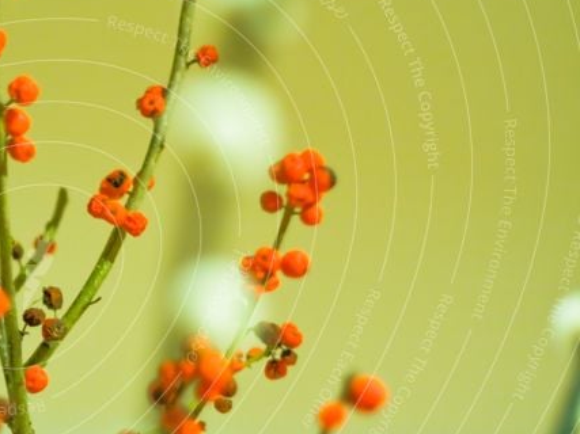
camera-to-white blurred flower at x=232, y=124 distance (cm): 47.7
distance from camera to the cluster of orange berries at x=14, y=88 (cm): 47.2
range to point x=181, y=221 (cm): 47.6
